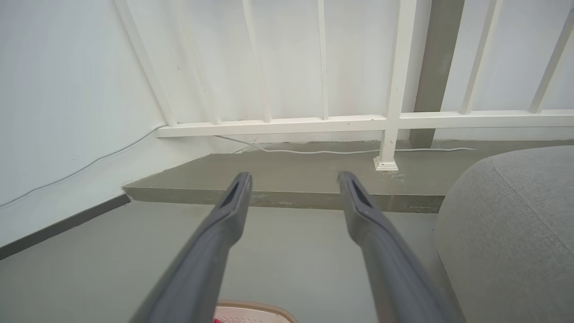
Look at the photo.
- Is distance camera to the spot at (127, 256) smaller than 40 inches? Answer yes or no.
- yes
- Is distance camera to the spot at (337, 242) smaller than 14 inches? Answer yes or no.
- no
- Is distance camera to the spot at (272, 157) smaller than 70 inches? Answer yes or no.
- yes
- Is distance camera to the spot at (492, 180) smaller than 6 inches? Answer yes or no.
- no
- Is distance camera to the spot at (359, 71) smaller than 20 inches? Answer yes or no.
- no
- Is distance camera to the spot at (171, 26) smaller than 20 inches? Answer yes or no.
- no
